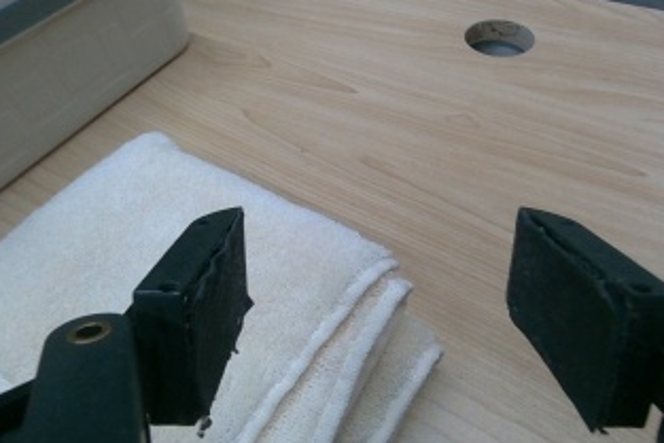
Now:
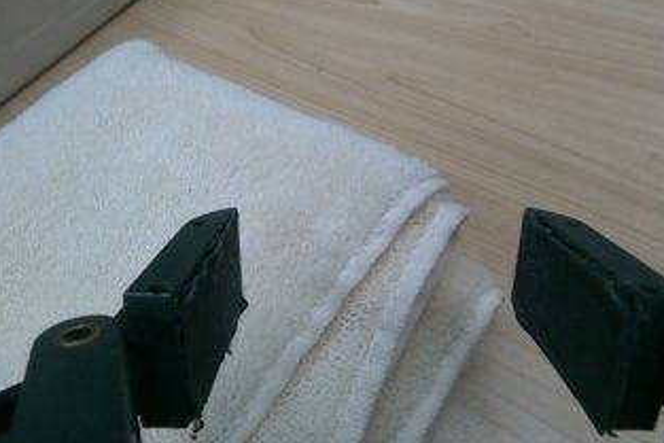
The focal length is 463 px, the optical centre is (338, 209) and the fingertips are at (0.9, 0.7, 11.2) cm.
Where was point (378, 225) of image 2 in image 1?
[342, 297]
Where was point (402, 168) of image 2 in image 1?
[361, 251]
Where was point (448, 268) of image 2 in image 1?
[398, 328]
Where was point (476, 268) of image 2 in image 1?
[421, 327]
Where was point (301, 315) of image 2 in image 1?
[281, 366]
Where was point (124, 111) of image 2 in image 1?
[144, 196]
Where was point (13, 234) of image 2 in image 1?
[55, 297]
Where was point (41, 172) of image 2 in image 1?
[78, 247]
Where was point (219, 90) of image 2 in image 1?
[221, 180]
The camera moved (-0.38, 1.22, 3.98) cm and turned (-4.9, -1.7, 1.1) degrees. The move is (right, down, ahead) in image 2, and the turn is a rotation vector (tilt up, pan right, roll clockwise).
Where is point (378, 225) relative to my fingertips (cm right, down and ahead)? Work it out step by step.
In image 1: (342, 297)
Lens distortion: small
Corrected for the turn = (342, 297) rotated by (4.9, 1.7, -1.1) degrees = (357, 256)
Disparity in y = 256 − 225 = 31 px
Pixels from centre = 256 − 209 = 47 px
Depth = (focal length × move down − pixels from centre × move ahead) ÷ disparity = (463 × 1.22 − 47 × 3.98) ÷ 31 = (564.86 − 187.06) ÷ 31 = 377.8 ÷ 31 = 12.2 cm
Right of the camera = (x − centre x) × depth ÷ focal length = (378 − 338) × 12.2 ÷ 463 = 1.1 cm
Down from the camera = (y − centre y) × depth ÷ focal length = (225 − 209) × 12.2 ÷ 463 = 0.4 cm
Offset = (right, down, depth) − fingertips = (1.1, 0.4, 12.2) − (0.9, 0.7, 11.2) = (0.2, -0.3, 1.0) cm
Between the fingers? maybe
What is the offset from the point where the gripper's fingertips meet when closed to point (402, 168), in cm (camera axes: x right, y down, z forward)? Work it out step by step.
In image 1: (361, 251)
Lens distortion: small
Corrected for the turn = (361, 251) rotated by (4.9, 1.7, -1.1) degrees = (375, 211)
Disparity in y = 211 − 168 = 43 px
Pixels from centre = 211 − 209 = 2 px
Depth = (focal length × move down − pixels from centre × move ahead) ÷ disparity = (463 × 1.22 − 2 × 3.98) ÷ 43 = (564.86 − 7.96) ÷ 43 = 556.9 ÷ 43 = 13.0 cm
Right of the camera = (x − centre x) × depth ÷ focal length = (402 − 338) × 13.0 ÷ 463 = 1.8 cm
Down from the camera = (y − centre y) × depth ÷ focal length = (168 − 209) × 13.0 ÷ 463 = -1.2 cm
Offset = (right, down, depth) − fingertips = (1.8, -1.2, 13.0) − (0.9, 0.7, 11.2) = (0.9, -1.9, 1.8) cm
Between the fingers? no
